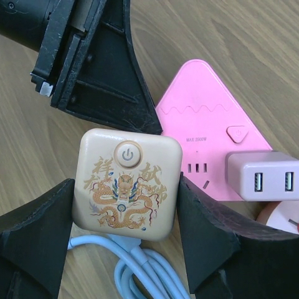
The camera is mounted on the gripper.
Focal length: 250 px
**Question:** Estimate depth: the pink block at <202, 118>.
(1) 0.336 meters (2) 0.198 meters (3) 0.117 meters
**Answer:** (2)

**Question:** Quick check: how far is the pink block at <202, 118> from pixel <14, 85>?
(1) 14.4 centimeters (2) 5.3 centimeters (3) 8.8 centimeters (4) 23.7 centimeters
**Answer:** (4)

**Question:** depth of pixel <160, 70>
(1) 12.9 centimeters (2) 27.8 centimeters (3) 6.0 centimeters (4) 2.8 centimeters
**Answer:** (2)

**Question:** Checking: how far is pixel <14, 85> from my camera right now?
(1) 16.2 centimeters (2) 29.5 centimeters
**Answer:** (2)

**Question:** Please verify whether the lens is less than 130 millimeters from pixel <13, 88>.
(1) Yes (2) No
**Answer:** (2)

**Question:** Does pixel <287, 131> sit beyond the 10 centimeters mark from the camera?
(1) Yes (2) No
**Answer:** (1)

